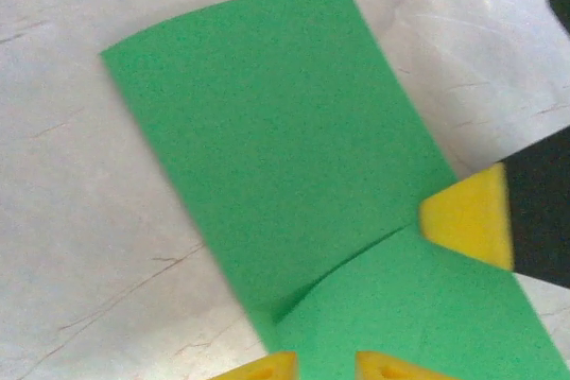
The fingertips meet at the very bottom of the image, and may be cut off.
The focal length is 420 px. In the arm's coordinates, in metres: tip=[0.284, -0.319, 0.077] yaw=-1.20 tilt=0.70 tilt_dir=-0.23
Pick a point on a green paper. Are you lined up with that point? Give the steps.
Green paper: pixel (415, 300)
Spot straight below the gripper: (255, 335)
Gap right in the picture ≈ 0.063 m
Gap up in the picture ≈ 0.010 m
Picture right, in the arm's axes = (cos(yaw), sin(yaw)) = (cos(-1.20), sin(-1.20)) = (0.362, -0.932)
Picture up, in the arm's axes = (-sin(yaw), cos(yaw)) = (0.932, 0.362)
Move = gap right × picture right + gap up × picture up = 0.063 × (0.362, -0.932) + 0.010 × (0.932, 0.362) = (0.032, -0.055) m
New position = tip + move = (0.284, -0.319) + (0.032, -0.055) = (0.316, -0.374) m
Length of the move = √(0.032² + (-0.055)²) = 0.064 m
Lined up (within 0.02 m)? 0.064 ≥ 0.02, so no
